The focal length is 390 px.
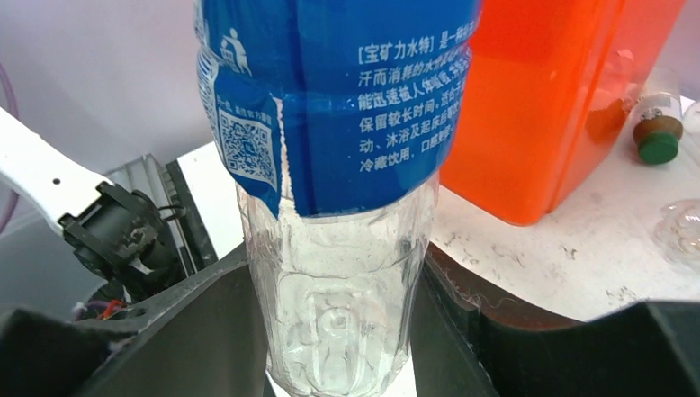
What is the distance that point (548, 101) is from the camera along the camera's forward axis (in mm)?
336

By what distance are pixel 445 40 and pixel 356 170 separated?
0.081 feet

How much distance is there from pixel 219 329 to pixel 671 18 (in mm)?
512

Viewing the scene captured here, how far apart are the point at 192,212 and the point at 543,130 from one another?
0.48 m

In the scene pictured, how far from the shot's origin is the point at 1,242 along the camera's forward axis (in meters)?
0.61

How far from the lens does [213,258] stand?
20.57 inches

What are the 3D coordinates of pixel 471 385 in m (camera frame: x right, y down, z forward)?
(0.022, 0.034, 0.072)

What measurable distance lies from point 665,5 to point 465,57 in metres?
0.42

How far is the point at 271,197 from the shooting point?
0.07m

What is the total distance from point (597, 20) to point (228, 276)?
0.32 m

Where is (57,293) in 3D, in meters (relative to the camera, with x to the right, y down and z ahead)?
(-0.396, 0.129, 0.521)

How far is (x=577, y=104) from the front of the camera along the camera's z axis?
0.34 metres

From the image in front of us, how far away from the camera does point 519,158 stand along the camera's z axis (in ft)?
1.32

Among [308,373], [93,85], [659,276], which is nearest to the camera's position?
[308,373]

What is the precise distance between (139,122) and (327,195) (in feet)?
2.29

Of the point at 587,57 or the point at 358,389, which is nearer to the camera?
the point at 358,389

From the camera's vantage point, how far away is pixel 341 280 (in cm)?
8.8

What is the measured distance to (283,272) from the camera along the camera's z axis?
0.09 meters

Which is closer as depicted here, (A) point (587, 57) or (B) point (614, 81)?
(A) point (587, 57)

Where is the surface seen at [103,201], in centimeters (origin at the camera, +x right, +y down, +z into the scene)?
(-25.4, 0.3, 39.8)

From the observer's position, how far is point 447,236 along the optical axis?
48.3 centimetres

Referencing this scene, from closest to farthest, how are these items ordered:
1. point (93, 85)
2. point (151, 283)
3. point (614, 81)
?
point (614, 81)
point (151, 283)
point (93, 85)

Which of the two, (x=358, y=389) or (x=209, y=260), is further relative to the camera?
(x=209, y=260)
